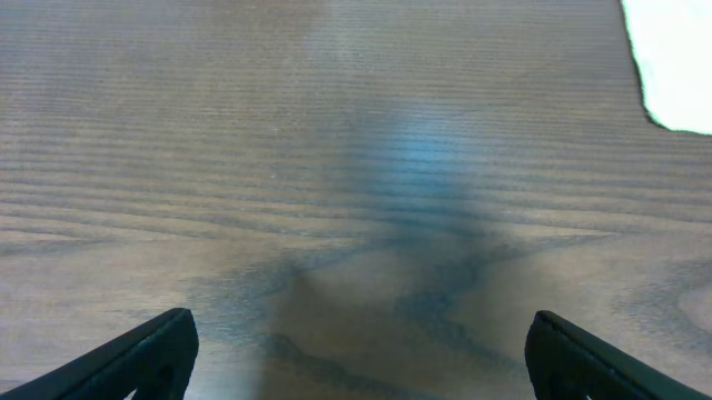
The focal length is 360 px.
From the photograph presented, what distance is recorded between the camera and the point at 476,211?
7.38 inches

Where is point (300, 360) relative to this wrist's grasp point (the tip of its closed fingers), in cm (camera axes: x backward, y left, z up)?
(-6.1, 2.4, -3.6)

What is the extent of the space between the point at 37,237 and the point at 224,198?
9.2 centimetres

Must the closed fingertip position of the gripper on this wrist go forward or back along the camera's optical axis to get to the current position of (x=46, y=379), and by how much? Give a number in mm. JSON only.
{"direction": "back", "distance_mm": 36}

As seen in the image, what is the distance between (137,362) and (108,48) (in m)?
0.237

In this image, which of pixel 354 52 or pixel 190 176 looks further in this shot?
pixel 354 52

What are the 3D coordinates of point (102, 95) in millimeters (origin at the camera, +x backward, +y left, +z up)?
(-215, 154, 64)

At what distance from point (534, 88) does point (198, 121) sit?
204 mm

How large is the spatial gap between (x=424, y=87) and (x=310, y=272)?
132 mm

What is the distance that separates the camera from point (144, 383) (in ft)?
0.249

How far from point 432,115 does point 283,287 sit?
0.420ft

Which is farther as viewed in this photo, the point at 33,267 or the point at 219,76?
the point at 219,76

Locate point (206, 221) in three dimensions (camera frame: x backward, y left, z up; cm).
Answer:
(-18.2, 7.7, -1.0)

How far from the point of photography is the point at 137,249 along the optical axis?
17.6cm

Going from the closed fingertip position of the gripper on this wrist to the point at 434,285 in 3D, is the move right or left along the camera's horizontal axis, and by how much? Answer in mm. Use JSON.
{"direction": "right", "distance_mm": 37}

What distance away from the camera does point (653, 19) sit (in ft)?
0.827

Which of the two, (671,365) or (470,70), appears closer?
(671,365)

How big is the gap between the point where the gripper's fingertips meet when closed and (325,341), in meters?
0.072

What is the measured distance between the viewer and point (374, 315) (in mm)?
165

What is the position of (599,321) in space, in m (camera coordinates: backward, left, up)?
(-0.165, -0.111, -0.056)

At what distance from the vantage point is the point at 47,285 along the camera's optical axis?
0.550 feet

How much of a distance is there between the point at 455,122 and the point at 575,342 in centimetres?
15.7

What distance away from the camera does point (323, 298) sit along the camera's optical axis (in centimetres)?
16.8

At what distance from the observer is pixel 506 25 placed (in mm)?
246

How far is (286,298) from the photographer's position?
16.7 centimetres
